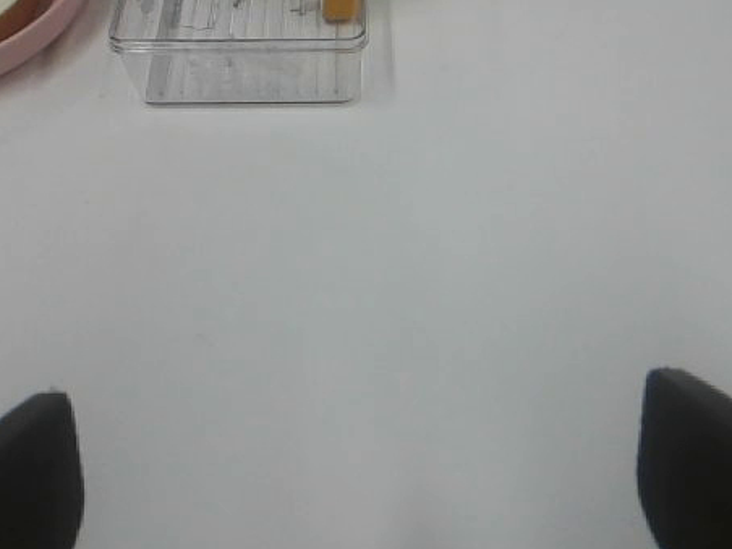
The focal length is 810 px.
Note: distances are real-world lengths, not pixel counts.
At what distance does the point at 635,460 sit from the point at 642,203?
135mm

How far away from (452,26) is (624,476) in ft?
0.906

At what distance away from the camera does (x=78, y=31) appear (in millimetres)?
476

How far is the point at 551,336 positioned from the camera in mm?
371

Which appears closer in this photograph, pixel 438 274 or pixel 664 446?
pixel 664 446

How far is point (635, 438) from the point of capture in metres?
0.346

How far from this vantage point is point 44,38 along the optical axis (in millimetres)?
452

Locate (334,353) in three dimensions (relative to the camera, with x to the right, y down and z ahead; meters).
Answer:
(-0.014, 0.035, 0.365)

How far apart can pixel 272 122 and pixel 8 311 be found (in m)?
0.165

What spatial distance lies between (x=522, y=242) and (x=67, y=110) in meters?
0.257

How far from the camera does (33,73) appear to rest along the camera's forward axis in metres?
0.457

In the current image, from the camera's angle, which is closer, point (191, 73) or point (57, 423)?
point (57, 423)

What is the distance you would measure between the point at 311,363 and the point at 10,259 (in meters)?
0.157

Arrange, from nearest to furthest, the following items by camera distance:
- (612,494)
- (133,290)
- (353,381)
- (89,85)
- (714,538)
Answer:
(714,538) < (612,494) < (353,381) < (133,290) < (89,85)

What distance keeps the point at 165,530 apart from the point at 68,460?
0.732ft

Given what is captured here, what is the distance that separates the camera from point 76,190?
413 mm

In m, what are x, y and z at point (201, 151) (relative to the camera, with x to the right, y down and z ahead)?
(-0.088, -0.066, 0.427)

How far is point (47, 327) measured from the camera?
370 millimetres

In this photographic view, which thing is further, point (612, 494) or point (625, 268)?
point (625, 268)

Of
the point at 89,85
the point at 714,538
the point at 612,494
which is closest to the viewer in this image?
the point at 714,538

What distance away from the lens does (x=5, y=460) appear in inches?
3.87

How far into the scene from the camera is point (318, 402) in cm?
35.3

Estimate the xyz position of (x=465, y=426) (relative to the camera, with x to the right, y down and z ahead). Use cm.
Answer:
(4.2, 6.4, 34.8)
